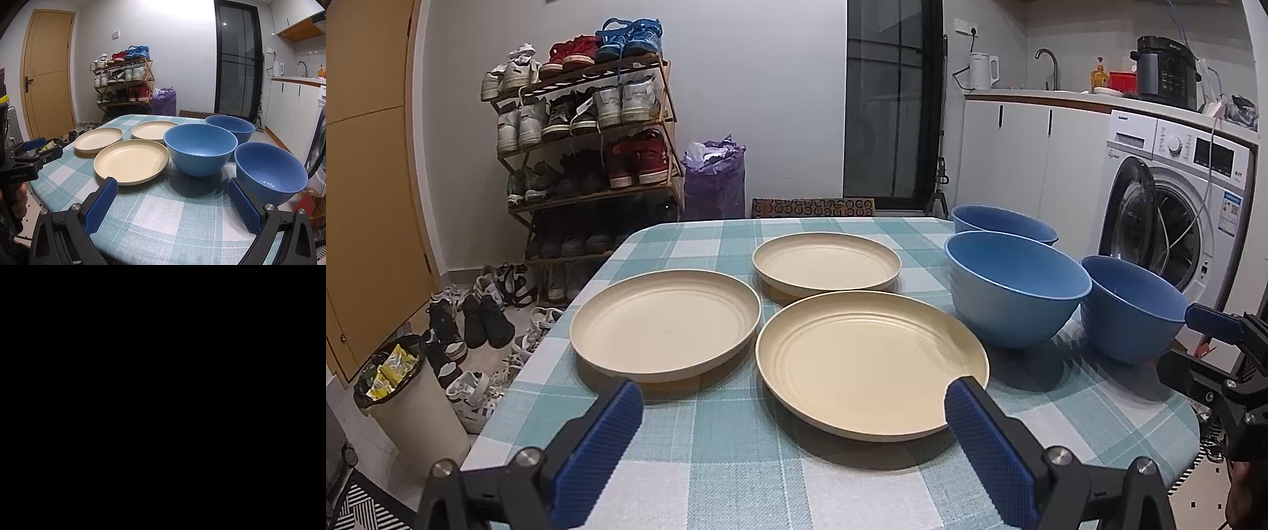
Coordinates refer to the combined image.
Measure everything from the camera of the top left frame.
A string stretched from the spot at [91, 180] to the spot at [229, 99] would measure 206 centimetres.
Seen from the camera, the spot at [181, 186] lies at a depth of 26 centimetres.
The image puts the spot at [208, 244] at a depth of 14 centimetres.
